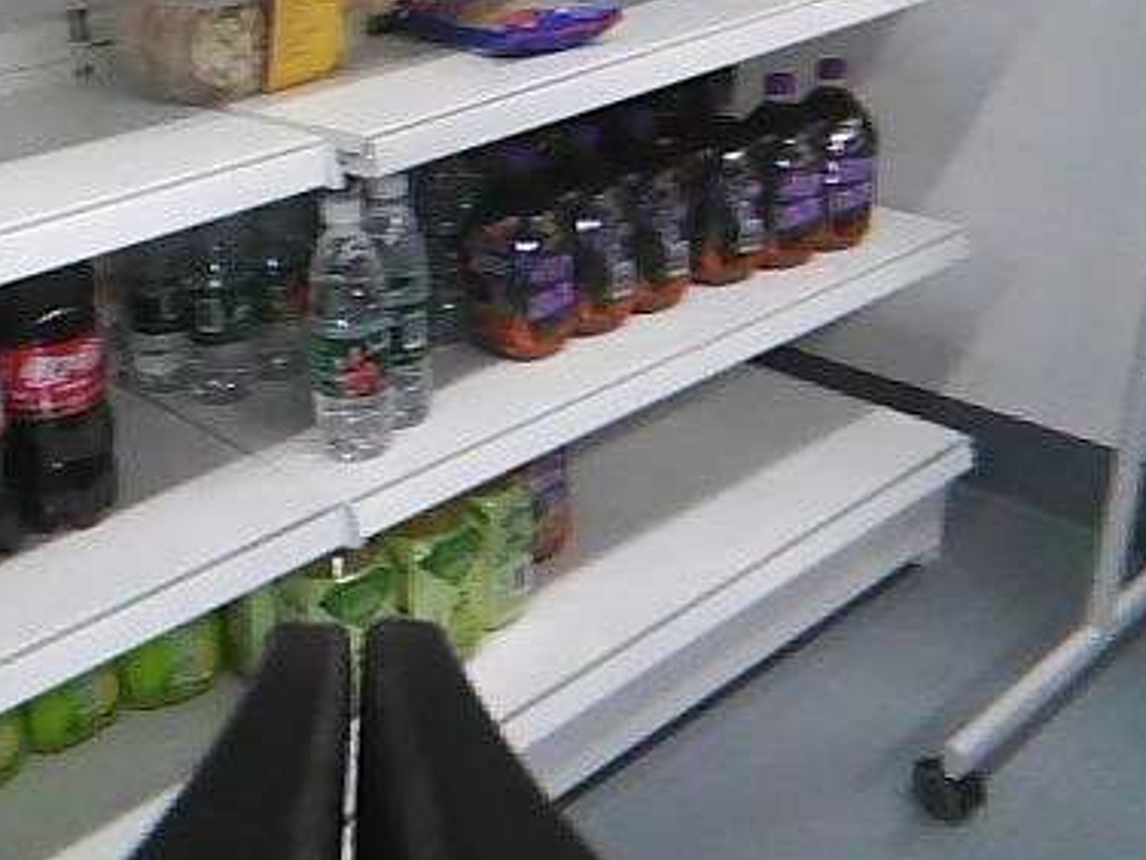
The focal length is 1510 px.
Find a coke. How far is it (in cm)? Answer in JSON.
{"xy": [50, 358], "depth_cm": 110.2}
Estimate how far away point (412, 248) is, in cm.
122.2
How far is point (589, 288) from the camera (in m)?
1.437
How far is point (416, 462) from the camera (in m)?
1.249
